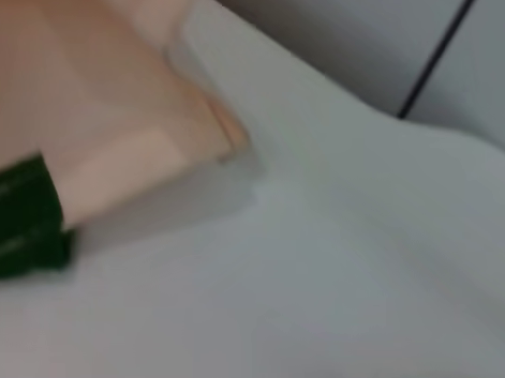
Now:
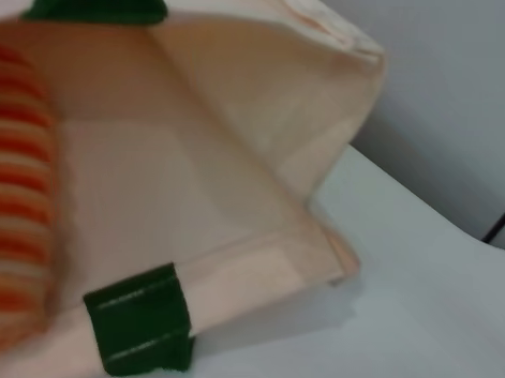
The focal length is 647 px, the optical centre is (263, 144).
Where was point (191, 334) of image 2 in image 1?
[64, 228]
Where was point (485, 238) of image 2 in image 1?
[399, 114]
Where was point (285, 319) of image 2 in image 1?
[176, 208]
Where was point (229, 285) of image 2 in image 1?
[112, 177]
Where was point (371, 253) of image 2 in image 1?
[271, 135]
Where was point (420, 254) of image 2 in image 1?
[324, 132]
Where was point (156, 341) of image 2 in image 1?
[25, 239]
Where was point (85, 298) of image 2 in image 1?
out of view
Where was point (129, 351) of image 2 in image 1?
out of view
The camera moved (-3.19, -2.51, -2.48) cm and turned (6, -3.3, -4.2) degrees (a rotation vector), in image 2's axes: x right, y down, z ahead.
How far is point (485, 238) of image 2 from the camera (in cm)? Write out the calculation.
Same point in image 1: (399, 114)
Lens distortion: small
With the camera's turn undone = (399, 114) rotated by (-6, 3.3, 4.2) degrees = (438, 193)
Disparity in x = 438 − 485 = -47 px
Pixels from centre = 438 − 263 = 175 px
Depth = (focal length × move right − pixels from centre × move ahead) / disparity = (647 × (-3.19) − 175 × (-2.48)) / (-47) = (-2063.93 − (-434)) / (-47) = -1629.93 / (-47) = 34.7 cm
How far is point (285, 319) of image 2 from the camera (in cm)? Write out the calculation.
Same point in image 1: (176, 208)
Lens distortion: small
With the camera's turn undone = (176, 208) rotated by (-6, 3.3, 4.2) degrees = (206, 271)
Disparity in x = 206 − 285 = -79 px
Pixels from centre = 206 − 263 = -57 px
Depth = (focal length × move right − pixels from centre × move ahead) / disparity = (647 × (-3.19) − (-57) × (-2.48)) / (-79) = (-2063.93 − 141.36) / (-79) = -2205.29 / (-79) = 27.9 cm
